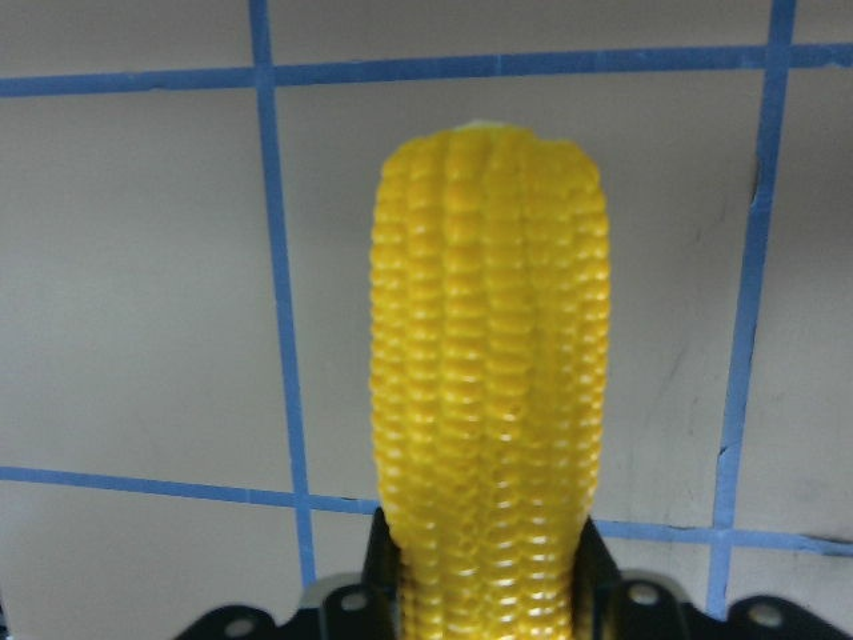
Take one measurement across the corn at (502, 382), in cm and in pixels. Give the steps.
Real size ≈ 4.8 cm
Opposite edges: (371, 382), (604, 382)
Size in pixels = 604 - 371 = 233 px
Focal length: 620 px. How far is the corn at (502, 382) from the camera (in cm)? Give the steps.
Depth = focal length · real size / size in pixels = 620 · 4.8 / 233 = 12.8 cm
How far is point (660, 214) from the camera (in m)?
0.293
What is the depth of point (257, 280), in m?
0.339
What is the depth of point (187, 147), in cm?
32.5
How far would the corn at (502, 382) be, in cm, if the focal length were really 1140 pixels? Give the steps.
Depth = focal length · real size / size in pixels = 1140 · 4.8 / 233 = 23.5 cm
